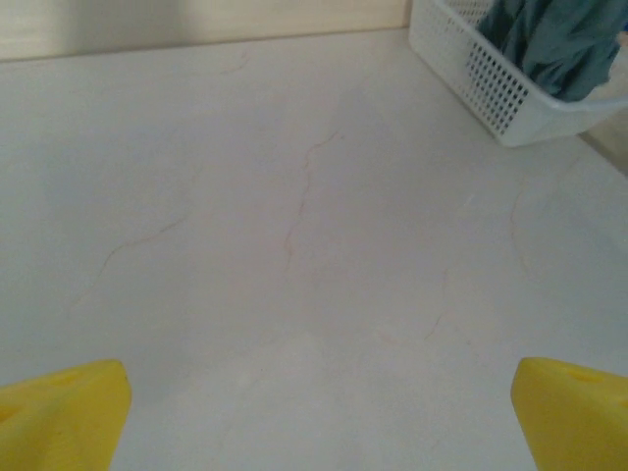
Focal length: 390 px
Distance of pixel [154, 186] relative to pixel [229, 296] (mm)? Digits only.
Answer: 140
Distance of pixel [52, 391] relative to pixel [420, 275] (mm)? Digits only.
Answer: 354
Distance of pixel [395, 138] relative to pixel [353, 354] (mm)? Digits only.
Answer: 302
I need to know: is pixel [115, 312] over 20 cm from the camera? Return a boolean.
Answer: true
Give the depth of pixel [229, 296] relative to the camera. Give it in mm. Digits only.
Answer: 332
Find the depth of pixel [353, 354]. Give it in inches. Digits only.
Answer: 12.9
